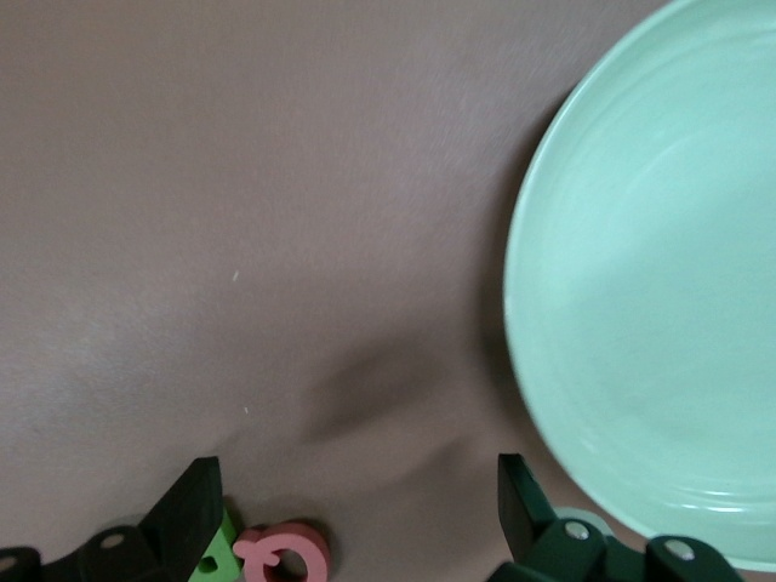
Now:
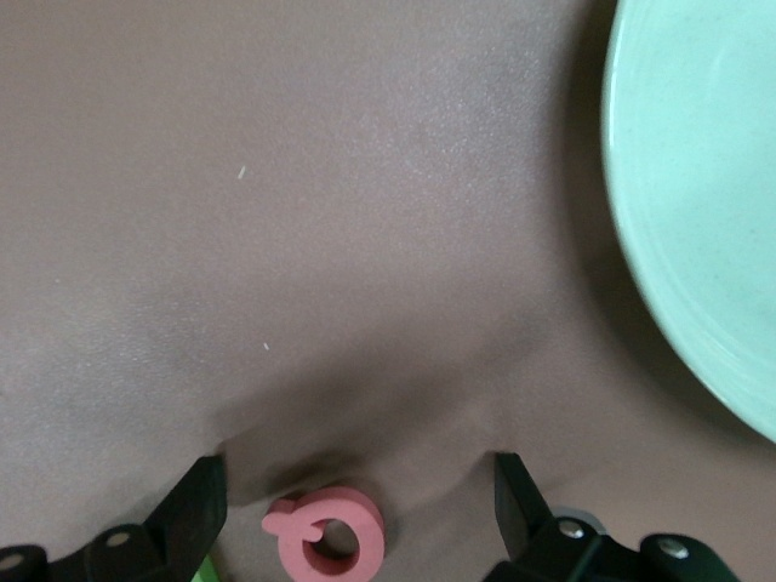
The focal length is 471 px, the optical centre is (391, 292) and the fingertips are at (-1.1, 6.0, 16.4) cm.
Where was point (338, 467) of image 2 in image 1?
[296, 507]
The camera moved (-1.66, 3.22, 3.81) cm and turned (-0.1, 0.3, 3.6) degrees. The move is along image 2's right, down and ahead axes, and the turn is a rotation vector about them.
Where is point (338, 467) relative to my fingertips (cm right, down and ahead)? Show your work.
Match in image 1: (296, 507)
Lens distortion: small
Without the rotation = (296, 507) rotated by (0.1, -0.3, -3.6) degrees = (307, 512)
Parallax in y = 512 − 467 = 45 px
Pixels from centre = 512 − 292 = 220 px
Depth = (focal length × move down − pixels from centre × move ahead) ÷ parallax = (471 × 3.22 − 220 × 3.81) ÷ 45 = (1516.62 − 838.2) ÷ 45 = 678.42 ÷ 45 = 15.1 cm
Right of the camera = (x − centre x) × depth ÷ focal length = (338 − 391) × 15.1 ÷ 471 = -1.7 cm
Down from the camera = (y − centre y) × depth ÷ focal length = (467 − 292) × 15.1 ÷ 471 = 5.6 cm
Offset = (right, down, depth) − fingertips = (-1.7, 5.6, 15.1) − (-1.1, 6.0, 16.4) = (-0.6, -0.4, -1.3) cm
Would the fingertips close on that exact spot? yes
